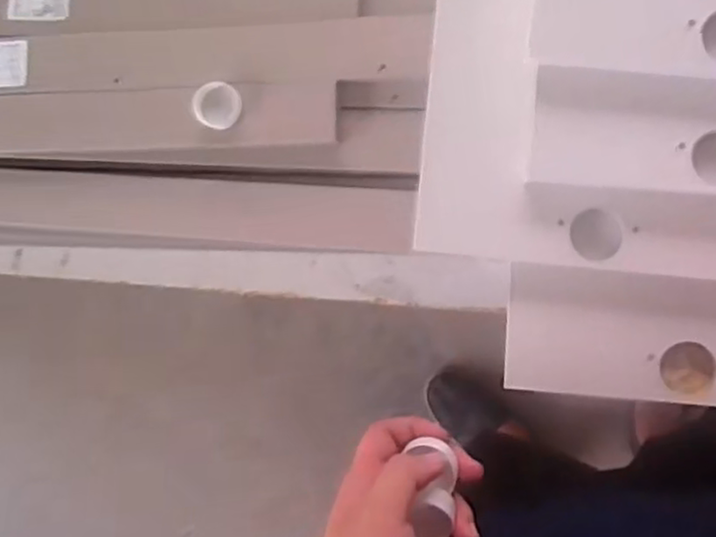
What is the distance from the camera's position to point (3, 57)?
24.17 inches

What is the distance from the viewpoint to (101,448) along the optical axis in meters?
1.37

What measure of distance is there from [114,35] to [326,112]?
20.5 centimetres

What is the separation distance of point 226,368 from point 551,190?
3.306 feet

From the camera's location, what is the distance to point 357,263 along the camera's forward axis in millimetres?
608

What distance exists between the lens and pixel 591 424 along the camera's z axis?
3.962ft

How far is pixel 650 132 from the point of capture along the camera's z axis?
42.3 centimetres

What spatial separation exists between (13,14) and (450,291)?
45.8 cm

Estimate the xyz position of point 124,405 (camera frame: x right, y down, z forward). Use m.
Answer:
(-0.425, 0.247, 1.356)

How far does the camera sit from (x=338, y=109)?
55.4 centimetres

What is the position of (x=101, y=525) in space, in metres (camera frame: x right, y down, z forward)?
(-0.462, 0.464, 1.371)

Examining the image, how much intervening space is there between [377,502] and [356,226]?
0.27 m

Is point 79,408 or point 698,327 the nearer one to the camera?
point 698,327

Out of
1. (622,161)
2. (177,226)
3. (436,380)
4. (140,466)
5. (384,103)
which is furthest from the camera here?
(140,466)

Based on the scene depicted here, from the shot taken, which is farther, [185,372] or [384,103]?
[185,372]

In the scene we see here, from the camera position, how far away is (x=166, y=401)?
1357mm

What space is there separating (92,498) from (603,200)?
4.028ft

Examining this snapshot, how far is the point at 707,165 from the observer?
422 mm

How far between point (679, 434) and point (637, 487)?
6.99 inches

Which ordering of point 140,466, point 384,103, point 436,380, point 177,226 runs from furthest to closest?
point 140,466 → point 436,380 → point 177,226 → point 384,103

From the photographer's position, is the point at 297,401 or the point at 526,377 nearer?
the point at 526,377

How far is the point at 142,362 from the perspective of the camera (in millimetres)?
1347

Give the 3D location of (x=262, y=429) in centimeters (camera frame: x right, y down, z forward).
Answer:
(-17.6, 30.3, 138.7)
